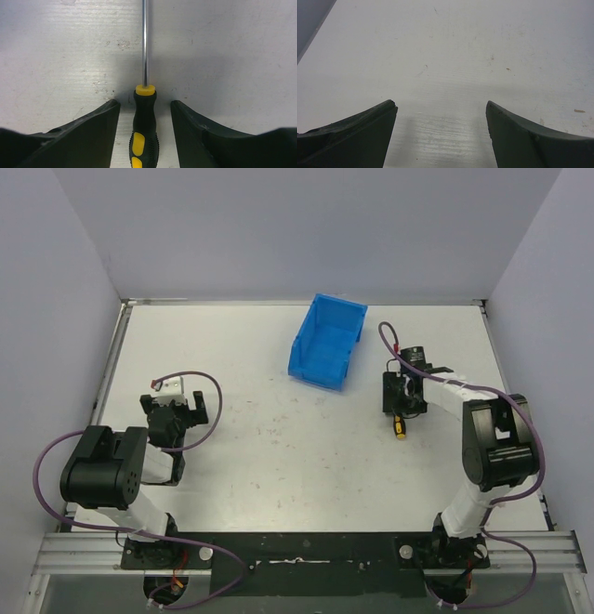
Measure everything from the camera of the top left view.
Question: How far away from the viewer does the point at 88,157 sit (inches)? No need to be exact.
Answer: 3

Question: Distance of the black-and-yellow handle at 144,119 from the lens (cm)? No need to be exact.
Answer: 14

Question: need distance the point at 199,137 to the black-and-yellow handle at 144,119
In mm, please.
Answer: 70

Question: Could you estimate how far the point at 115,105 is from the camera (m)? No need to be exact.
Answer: 0.13

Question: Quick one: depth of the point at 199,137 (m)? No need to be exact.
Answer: 0.07

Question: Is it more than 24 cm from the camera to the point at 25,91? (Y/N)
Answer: N.

